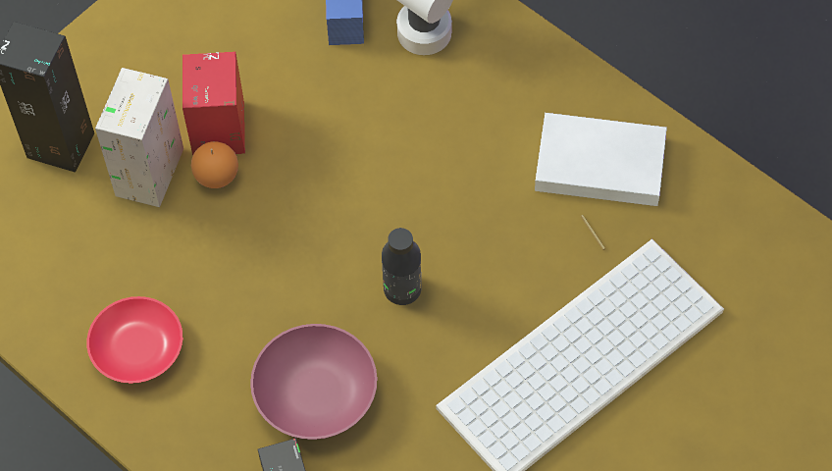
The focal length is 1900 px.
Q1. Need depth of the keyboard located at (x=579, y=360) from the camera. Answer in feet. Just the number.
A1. 7.6

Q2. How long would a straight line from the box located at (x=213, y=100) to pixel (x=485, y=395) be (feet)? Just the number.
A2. 1.7

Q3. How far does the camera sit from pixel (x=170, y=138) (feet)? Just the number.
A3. 8.0

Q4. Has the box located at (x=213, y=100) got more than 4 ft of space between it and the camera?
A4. yes

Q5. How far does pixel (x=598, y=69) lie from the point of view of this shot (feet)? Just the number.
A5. 8.4

